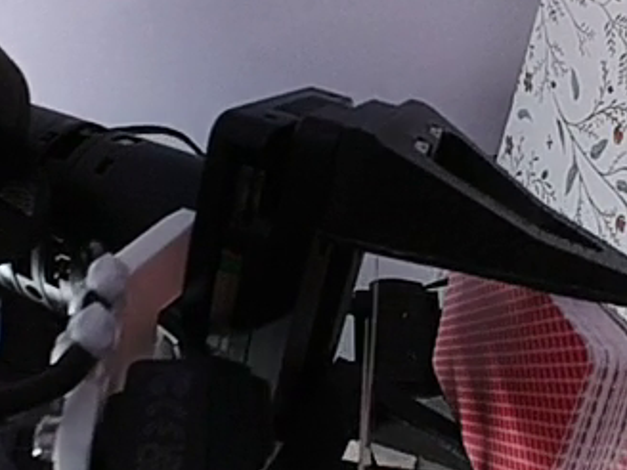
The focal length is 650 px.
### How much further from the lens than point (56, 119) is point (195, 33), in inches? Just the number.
15.1

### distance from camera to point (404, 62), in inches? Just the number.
23.1

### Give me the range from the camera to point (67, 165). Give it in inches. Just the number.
6.5

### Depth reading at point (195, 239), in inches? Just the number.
5.5

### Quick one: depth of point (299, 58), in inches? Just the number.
22.9

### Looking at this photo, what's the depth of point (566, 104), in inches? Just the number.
17.6

